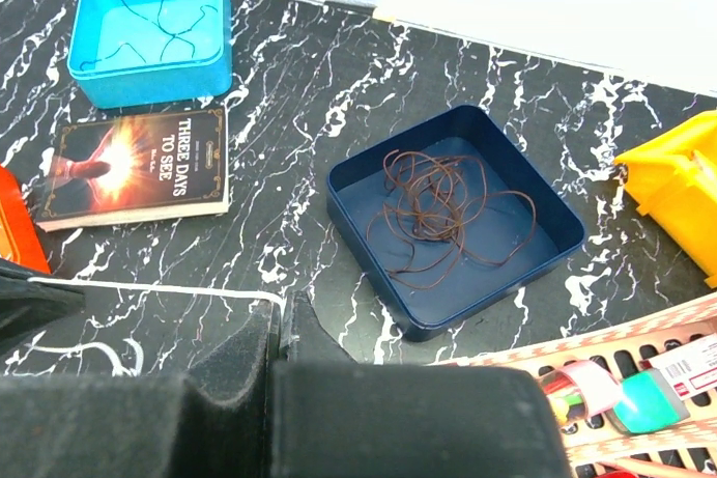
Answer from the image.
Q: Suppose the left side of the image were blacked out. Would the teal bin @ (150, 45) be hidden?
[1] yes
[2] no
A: [1]
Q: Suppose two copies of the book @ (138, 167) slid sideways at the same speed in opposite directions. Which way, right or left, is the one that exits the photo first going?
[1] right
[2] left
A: [2]
